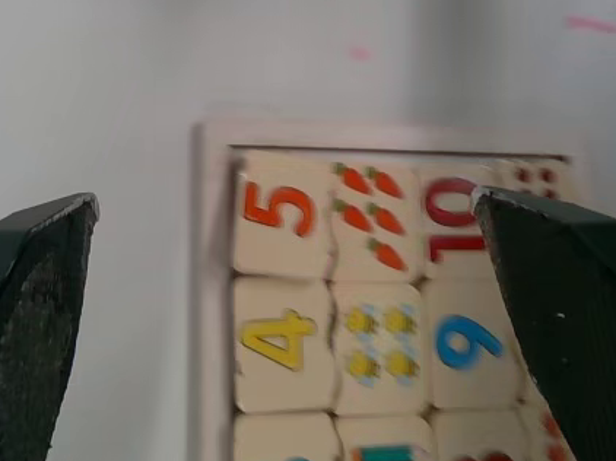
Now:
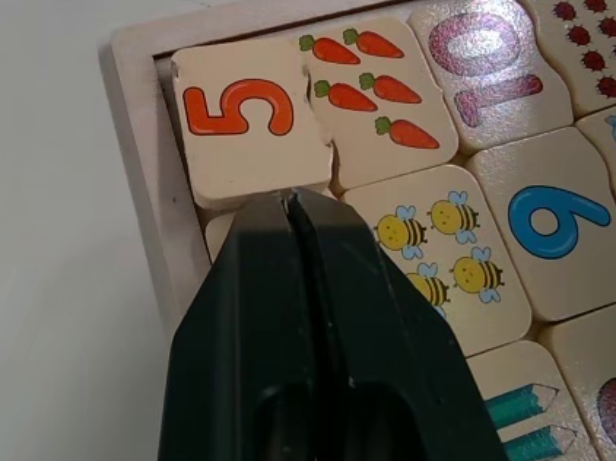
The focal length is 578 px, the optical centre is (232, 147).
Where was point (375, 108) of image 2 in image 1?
[372, 231]
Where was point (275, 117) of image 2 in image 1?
[301, 221]
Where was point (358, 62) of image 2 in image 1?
[370, 193]
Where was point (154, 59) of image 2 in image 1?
[230, 147]
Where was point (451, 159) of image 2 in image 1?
[411, 282]
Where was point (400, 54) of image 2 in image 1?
[401, 196]
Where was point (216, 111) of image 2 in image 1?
[263, 205]
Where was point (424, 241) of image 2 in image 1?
[373, 332]
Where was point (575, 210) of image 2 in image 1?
[481, 340]
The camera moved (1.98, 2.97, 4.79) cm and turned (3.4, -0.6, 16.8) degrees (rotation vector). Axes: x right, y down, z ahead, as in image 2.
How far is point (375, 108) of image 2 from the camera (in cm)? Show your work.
In image 1: (372, 231)
Lens distortion: small
With the camera's turn undone = (372, 231) rotated by (-3.4, 0.6, -16.8) degrees = (403, 220)
Shift in y = 220 − 108 = 112 px
Pixels from centre = 220 − 147 = 73 px
Depth = (focal length × move down − pixels from centre × move ahead) / shift = (578 × 2.97 − 73 × 4.79) / 112 = (1716.66 − 349.67) / 112 = 1366.99 / 112 = 12.2 cm
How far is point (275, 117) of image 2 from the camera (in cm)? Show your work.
In image 1: (301, 221)
Lens distortion: small
With the camera's turn undone = (301, 221) rotated by (-3.4, 0.6, -16.8) degrees = (331, 231)
Shift in y = 231 − 117 = 114 px
Pixels from centre = 231 − 147 = 84 px
Depth = (focal length × move down − pixels from centre × move ahead) / shift = (578 × 2.97 − 84 × 4.79) / 114 = (1716.66 − 402.36) / 114 = 1314.3 / 114 = 11.5 cm
